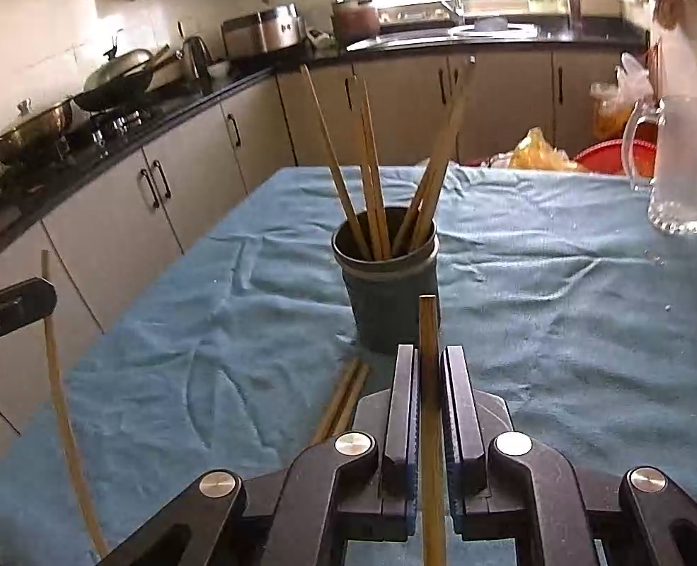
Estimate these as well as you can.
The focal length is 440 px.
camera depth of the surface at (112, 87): 119.5 centimetres
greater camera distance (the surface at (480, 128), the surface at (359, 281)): The surface at (480, 128)
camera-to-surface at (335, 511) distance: 6.9 centimetres
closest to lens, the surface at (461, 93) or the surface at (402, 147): The surface at (461, 93)
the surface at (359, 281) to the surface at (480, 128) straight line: 135.0 centimetres
